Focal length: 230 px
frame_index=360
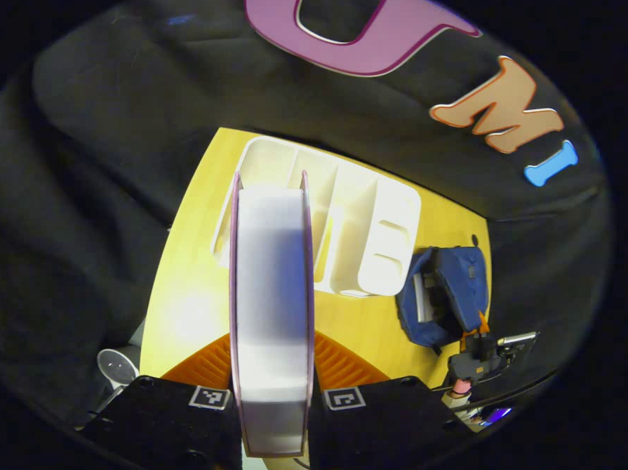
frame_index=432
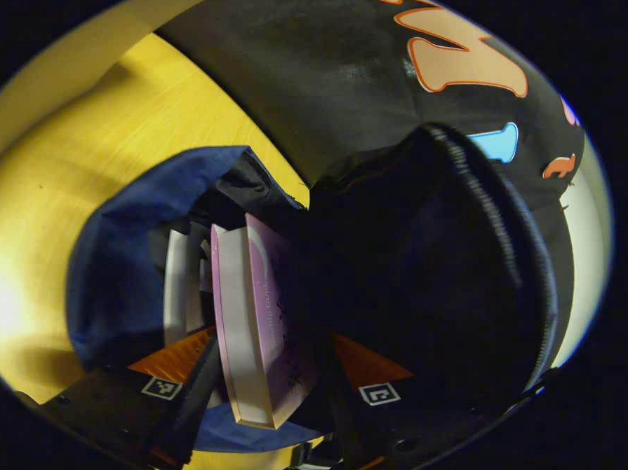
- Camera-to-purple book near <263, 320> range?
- ~4.0 inches
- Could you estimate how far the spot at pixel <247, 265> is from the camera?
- ~4.2 inches
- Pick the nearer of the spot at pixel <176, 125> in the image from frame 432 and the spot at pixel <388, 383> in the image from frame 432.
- the spot at pixel <388, 383> in the image from frame 432
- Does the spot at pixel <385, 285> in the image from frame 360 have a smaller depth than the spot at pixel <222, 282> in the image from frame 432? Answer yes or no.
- no
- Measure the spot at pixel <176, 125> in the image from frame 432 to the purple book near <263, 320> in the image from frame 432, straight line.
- ~9.7 inches
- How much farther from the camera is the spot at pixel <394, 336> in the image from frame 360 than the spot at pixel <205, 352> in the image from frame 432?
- 16.5 inches
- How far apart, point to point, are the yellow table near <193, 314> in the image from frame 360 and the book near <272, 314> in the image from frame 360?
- ~14.4 inches
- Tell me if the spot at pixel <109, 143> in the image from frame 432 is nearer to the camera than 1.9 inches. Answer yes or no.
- no
